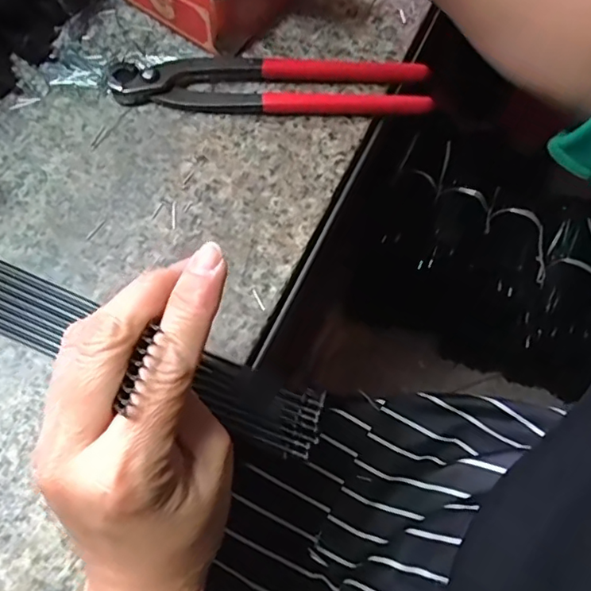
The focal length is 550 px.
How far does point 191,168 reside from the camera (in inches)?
12.95

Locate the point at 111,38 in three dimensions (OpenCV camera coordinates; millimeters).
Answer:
(-120, -168, 357)

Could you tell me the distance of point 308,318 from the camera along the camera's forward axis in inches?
42.09

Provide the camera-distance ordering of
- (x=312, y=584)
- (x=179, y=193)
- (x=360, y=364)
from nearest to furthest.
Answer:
(x=179, y=193), (x=312, y=584), (x=360, y=364)

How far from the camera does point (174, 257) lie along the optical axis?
31.0 centimetres

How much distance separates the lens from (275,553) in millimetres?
418

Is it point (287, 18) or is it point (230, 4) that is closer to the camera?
point (230, 4)

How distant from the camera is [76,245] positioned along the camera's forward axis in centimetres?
30.7

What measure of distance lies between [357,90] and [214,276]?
0.225 m

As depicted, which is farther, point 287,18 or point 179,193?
point 287,18

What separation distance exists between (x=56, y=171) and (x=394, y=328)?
87.2 cm

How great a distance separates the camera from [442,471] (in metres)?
0.400

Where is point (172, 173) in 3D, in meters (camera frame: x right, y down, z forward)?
(-0.073, -0.073, 0.328)

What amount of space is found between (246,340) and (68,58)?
21.8cm

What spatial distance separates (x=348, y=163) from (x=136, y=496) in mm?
236

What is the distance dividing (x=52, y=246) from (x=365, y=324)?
84.1cm

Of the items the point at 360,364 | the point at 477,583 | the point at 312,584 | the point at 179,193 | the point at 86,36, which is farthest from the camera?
the point at 360,364

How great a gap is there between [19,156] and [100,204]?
0.060 metres

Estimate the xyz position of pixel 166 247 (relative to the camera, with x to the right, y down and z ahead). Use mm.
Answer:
(-73, -27, 311)

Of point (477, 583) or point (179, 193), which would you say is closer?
point (477, 583)

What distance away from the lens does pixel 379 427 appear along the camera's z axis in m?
0.451

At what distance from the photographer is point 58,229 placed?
31.0 centimetres

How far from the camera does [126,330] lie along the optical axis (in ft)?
0.578
